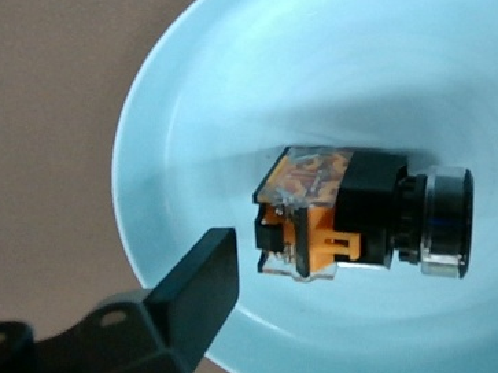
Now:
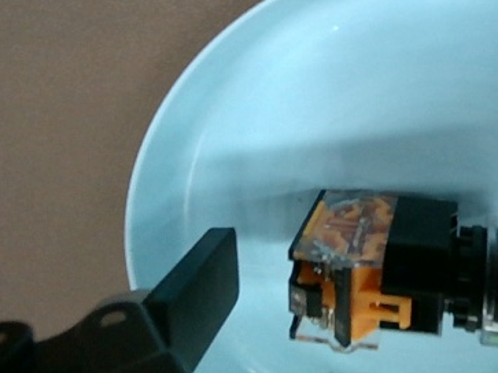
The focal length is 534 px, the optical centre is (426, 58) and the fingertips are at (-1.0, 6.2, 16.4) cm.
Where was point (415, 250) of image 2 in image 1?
[364, 194]
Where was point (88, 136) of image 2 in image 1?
[76, 104]
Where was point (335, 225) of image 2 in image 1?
[296, 175]
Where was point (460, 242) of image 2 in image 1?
[403, 187]
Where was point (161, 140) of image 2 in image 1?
[139, 106]
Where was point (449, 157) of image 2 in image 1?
[401, 116]
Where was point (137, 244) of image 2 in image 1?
[124, 201]
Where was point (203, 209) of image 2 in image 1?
[182, 166]
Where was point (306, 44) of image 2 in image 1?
[268, 16]
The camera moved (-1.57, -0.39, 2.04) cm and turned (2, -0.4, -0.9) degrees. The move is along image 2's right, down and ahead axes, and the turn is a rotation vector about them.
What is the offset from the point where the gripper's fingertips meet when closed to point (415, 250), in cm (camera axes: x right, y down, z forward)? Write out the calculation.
Match in image 1: (364, 194)
Lens distortion: small
Corrected for the turn = (364, 194) rotated by (-2, 0.4, 0.9) degrees = (365, 213)
Parallax in x = 365 - 415 = -50 px
Pixels from centre = 365 - 426 = -61 px
Depth = (focal length * move right - pixels from centre * move ahead) / parallax = (534 * (-1.57) - (-61) * 2.04) / (-50) = (-838.38 - (-124.44)) / (-50) = -713.94 / (-50) = 14.3 cm
Right of the camera = (x - centre x) * depth / focal length = (415 - 426) * 14.3 / 534 = -0.3 cm
Down from the camera = (y - centre y) * depth / focal length = (250 - 58) * 14.3 / 534 = 5.1 cm
From the fingertips = (right, down, depth) - fingertips = (-0.3, 5.1, 14.3) - (-1.0, 6.2, 16.4) = (0.7, -1.1, -2.1) cm
Would closing now pinch that exact spot? maybe
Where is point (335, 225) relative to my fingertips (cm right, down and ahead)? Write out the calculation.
Match in image 1: (296, 175)
Lens distortion: small
Corrected for the turn = (296, 175) rotated by (-2, 0.4, 0.9) degrees = (297, 192)
Parallax in x = 297 - 335 = -38 px
Pixels from centre = 297 - 426 = -129 px
Depth = (focal length * move right - pixels from centre * move ahead) / parallax = (534 * (-1.57) - (-129) * 2.04) / (-38) = (-838.38 - (-263.16)) / (-38) = -575.22 / (-38) = 15.1 cm
Right of the camera = (x - centre x) * depth / focal length = (335 - 426) * 15.1 / 534 = -2.6 cm
Down from the camera = (y - centre y) * depth / focal length = (225 - 58) * 15.1 / 534 = 4.7 cm
From the fingertips = (right, down, depth) - fingertips = (-2.6, 4.7, 15.1) - (-1.0, 6.2, 16.4) = (-1.6, -1.5, -1.3) cm
Would closing now pinch that exact spot? maybe
